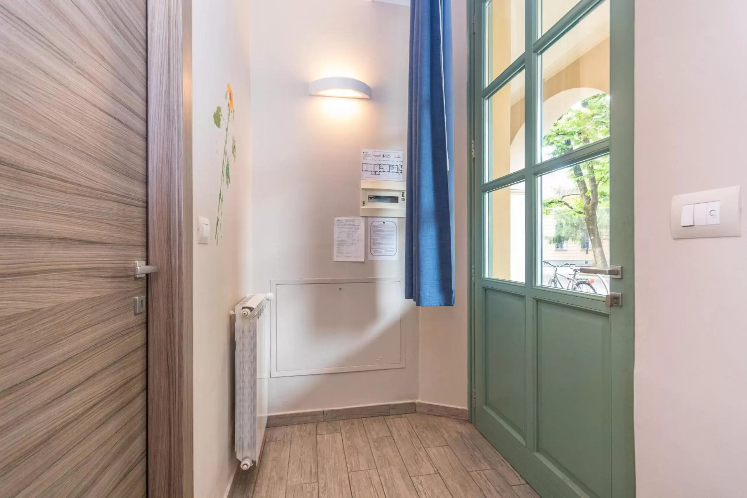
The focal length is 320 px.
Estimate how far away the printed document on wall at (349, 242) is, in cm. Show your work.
Edge pixels: (349, 216), (349, 261)
Physical size ≈ 29.7 cm
Size in the image = 261 − 216 = 45 px
Depth = focal length × physical size ÷ size in the image = 320 × 29.7 ÷ 45 = 211.2 cm
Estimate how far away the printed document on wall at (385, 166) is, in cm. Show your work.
Edge pixels: (361, 164), (404, 164)
Physical size ≈ 28.7 cm
Size in the image = 404 − 361 = 43 px
Depth = focal length × physical size ÷ size in the image = 320 × 28.7 ÷ 43 = 213.6 cm
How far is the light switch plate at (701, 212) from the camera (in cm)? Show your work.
Edge pixels: (670, 212), (740, 212)
Physical size ≈ 16.6 cm
Size in the image = 740 − 670 = 70 px
Depth = focal length × physical size ÷ size in the image = 320 × 16.6 ÷ 70 = 75.9 cm
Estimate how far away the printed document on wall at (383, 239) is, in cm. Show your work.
Edge pixels: (383, 218), (383, 260)
Physical size ≈ 28.4 cm
Size in the image = 260 − 218 = 42 px
Depth = focal length × physical size ÷ size in the image = 320 × 28.4 ÷ 42 = 216.4 cm
